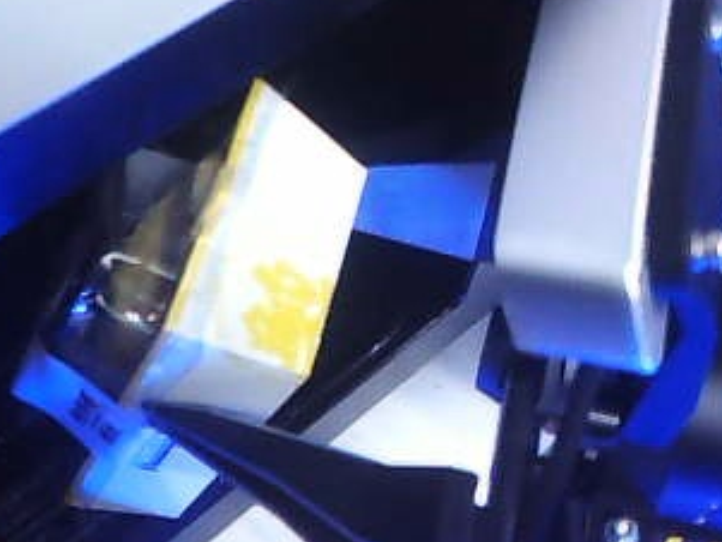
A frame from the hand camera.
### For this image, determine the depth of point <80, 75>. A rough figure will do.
approx. 143 millimetres

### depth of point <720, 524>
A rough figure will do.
approx. 249 millimetres

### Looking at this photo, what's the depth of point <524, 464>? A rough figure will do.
approx. 235 millimetres

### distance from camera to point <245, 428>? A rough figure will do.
approx. 241 millimetres

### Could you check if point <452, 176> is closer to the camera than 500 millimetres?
yes

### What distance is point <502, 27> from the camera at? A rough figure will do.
approx. 291 millimetres

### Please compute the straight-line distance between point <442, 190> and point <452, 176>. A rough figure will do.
approx. 6 millimetres

